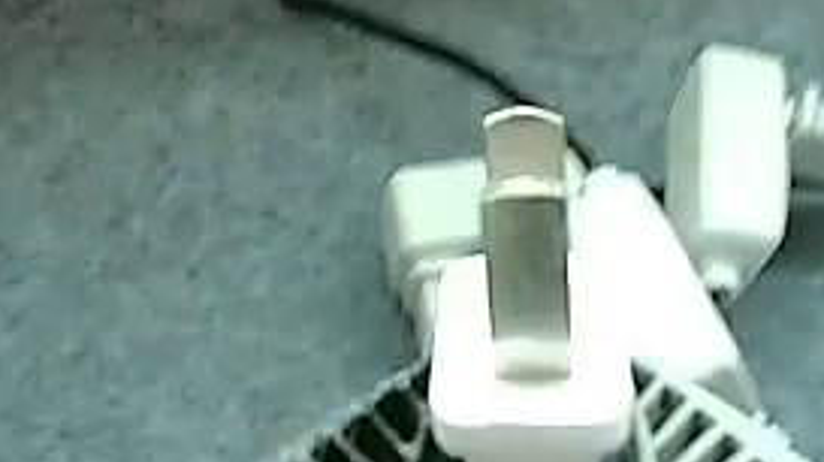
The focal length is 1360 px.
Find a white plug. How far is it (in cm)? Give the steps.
Pixel: (529, 391)
Opposite edges: (433, 416), (629, 416)
Size in the image = 629 - 433 = 196 px
Real size ≈ 1.6 cm
Depth = focal length * real size / size in the image = 1360 * 1.6 / 196 = 11.1 cm
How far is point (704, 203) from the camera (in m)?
0.293
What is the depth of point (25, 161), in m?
0.337
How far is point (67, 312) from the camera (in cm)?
31.2
